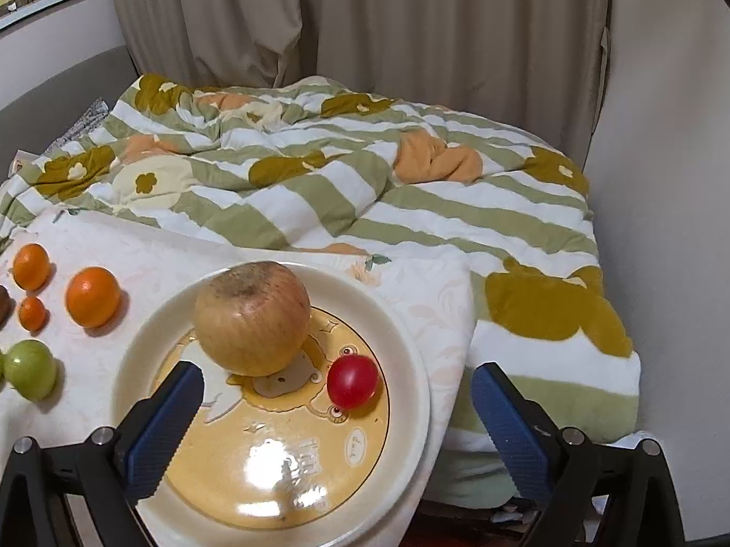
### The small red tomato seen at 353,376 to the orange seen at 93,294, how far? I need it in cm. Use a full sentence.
In the real scene, the small red tomato seen at 353,376 and the orange seen at 93,294 are separated by 22.2cm, point to point.

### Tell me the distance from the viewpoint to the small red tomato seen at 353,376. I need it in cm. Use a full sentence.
In camera coordinates, the small red tomato seen at 353,376 has a depth of 17.8cm.

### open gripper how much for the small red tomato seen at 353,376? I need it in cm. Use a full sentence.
The span of the small red tomato seen at 353,376 from edge to edge is 2.8cm.

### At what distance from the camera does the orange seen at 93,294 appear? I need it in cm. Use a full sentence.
From where the picture was taken, the orange seen at 93,294 is about 22.1cm away.

